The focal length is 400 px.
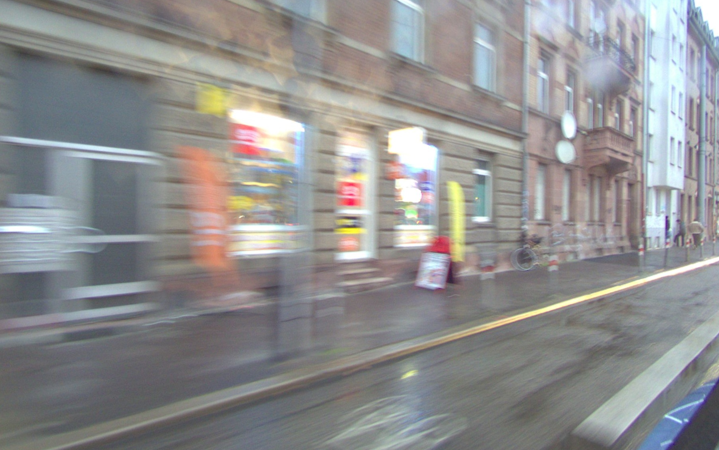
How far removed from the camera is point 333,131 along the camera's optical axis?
7.63 metres

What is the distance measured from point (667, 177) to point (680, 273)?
12.3m

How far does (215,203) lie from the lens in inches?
222

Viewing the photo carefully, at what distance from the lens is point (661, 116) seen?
21.6 metres

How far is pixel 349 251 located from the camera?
8.39m

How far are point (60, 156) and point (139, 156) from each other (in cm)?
92

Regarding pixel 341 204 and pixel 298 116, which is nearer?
pixel 298 116

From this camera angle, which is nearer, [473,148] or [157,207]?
[157,207]

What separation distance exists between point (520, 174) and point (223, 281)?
9.62 m

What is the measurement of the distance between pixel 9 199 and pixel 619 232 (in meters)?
21.0

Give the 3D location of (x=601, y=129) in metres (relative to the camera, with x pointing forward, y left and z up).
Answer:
(15.12, -9.25, 3.51)

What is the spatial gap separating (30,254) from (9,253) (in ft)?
0.67

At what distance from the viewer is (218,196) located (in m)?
5.67

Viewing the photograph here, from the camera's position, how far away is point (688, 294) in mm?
8524

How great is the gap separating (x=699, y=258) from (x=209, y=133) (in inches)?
783

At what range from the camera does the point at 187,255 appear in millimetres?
5961

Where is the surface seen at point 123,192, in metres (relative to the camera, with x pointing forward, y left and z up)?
(5.56, 3.31, 0.44)

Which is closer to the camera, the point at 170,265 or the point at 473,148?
the point at 170,265

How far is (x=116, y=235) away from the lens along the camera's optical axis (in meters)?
5.53

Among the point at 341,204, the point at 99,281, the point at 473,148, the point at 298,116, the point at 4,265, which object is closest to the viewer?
the point at 298,116

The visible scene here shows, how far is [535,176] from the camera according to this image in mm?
12955

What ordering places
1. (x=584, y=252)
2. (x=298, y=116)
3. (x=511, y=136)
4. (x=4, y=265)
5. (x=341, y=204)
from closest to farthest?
1. (x=298, y=116)
2. (x=4, y=265)
3. (x=341, y=204)
4. (x=511, y=136)
5. (x=584, y=252)

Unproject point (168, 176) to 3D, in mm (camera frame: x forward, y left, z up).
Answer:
(5745, 2766, 673)
